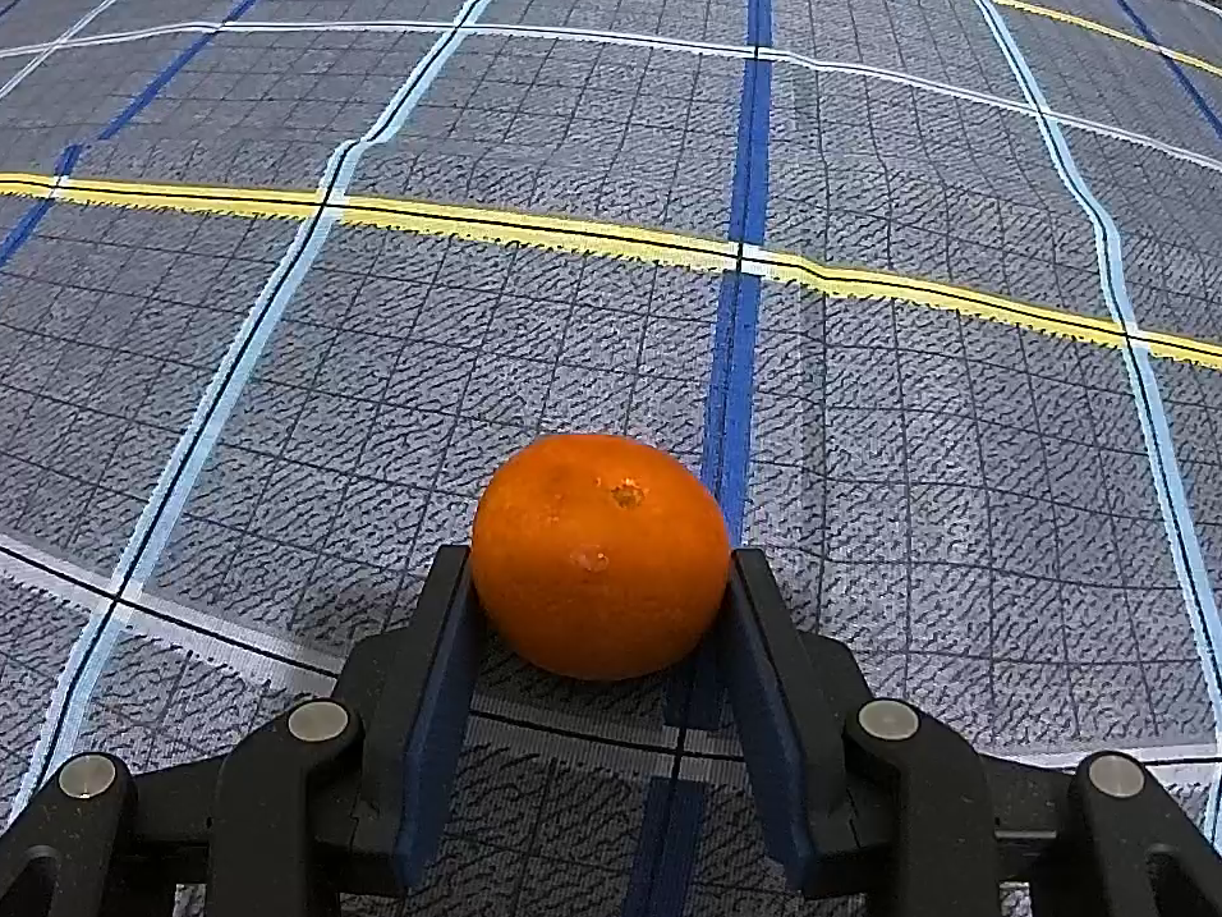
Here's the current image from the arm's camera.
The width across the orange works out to 3.6 cm.
